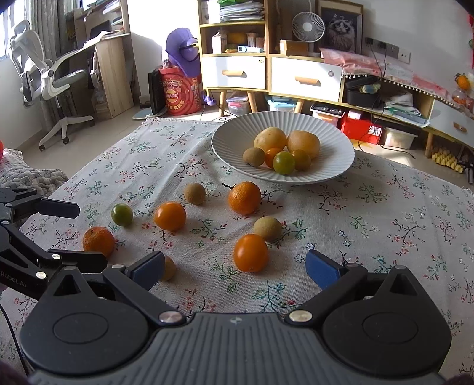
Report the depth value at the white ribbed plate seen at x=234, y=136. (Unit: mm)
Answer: 338 mm
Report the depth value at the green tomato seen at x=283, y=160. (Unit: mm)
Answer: 260 mm
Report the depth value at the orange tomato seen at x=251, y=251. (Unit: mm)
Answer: 187 mm
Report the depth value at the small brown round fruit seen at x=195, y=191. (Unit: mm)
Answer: 257 mm
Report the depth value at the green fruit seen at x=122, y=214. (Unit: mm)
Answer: 231 mm
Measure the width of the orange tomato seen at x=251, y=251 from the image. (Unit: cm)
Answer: 3.1 cm
